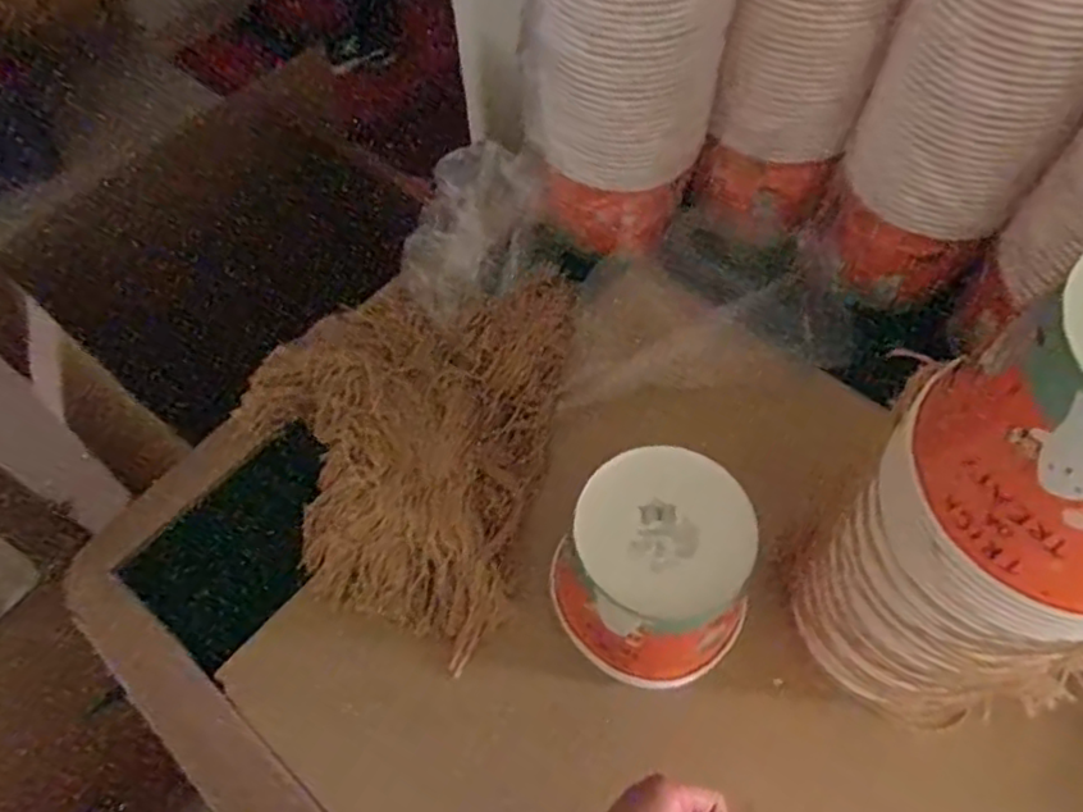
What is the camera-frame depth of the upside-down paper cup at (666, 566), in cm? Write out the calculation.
Opposite edges: (653, 445), (653, 688)
True size across the line of sight ≈ 18.8 cm
Apparent size = 688 - 445 = 243 px
Focal length ≈ 770 px
Depth = focal length · true size / apparent size = 770 · 18.8 / 243 = 59.6 cm
